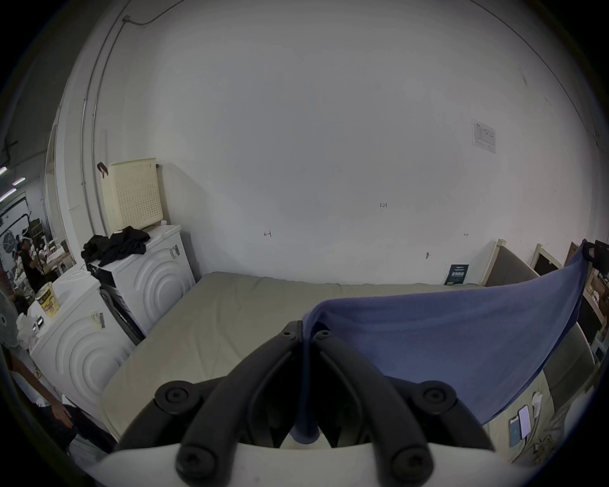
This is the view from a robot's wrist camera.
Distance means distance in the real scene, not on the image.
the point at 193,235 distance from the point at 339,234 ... 101 centimeters
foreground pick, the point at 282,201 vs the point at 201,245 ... The point at 282,201
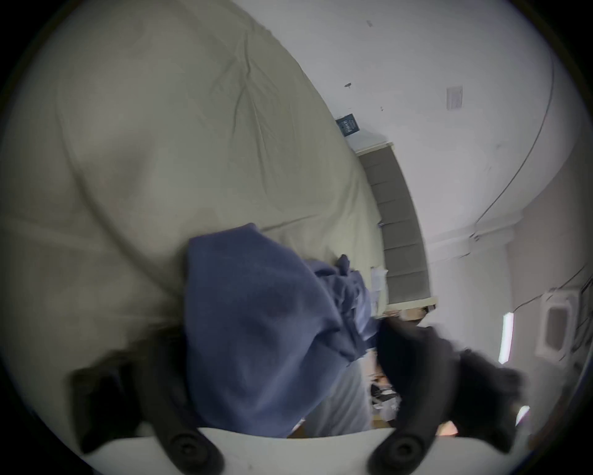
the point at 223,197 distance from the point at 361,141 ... 143 centimeters
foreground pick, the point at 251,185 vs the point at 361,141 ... The point at 251,185
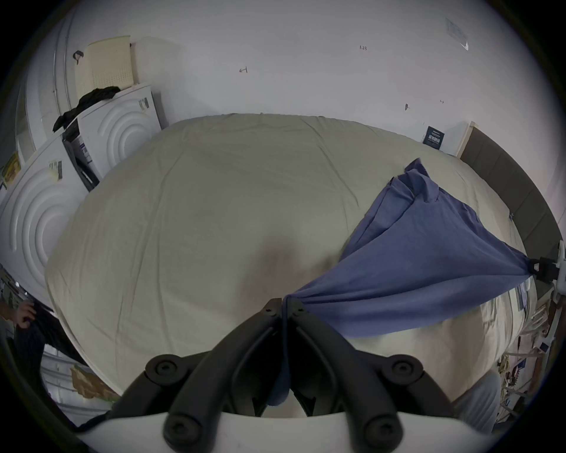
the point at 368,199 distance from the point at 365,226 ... 9 centimeters
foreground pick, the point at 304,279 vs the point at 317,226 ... The point at 304,279
